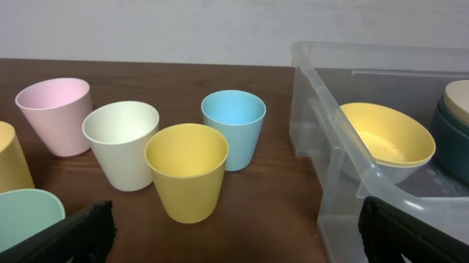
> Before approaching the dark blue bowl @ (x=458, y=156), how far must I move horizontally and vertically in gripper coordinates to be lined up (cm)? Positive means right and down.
[27.4, 10.2]
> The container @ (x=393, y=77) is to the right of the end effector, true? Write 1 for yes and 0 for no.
1
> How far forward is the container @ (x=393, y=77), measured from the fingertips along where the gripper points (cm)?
28.6
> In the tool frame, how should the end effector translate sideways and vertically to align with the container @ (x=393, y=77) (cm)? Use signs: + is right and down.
[23.1, 3.2]
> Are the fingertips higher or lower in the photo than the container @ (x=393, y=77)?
lower
